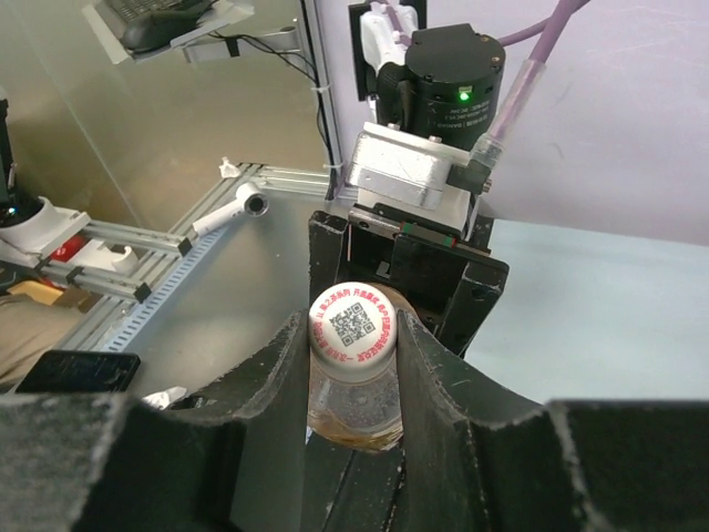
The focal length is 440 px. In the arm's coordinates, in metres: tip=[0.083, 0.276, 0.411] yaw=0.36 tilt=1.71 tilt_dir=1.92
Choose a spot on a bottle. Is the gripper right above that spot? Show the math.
Bottle: pixel (352, 407)
Spot straight below the gripper: (355, 317)
Offset right in the image ≈ -0.003 m
Offset up in the image ≈ -0.022 m
Image right, in the arm's axes = (cos(yaw), sin(yaw)) = (cos(0.36), sin(0.36)) = (0.936, 0.352)
Image up, in the arm's axes = (-sin(yaw), cos(yaw)) = (-0.352, 0.936)
Move = offset right × image right + offset up × image up = -0.003 × (0.936, 0.352) + (-0.022) × (-0.352, 0.936) = (0.005, -0.022) m
Goal = tip + move = (0.083, 0.276) + (0.005, -0.022) = (0.088, 0.254) m
Length of the move = √(0.005² + (-0.022)²) = 0.023 m
Lined up (within 0.02 m)? 0.023 ≥ 0.02, so no
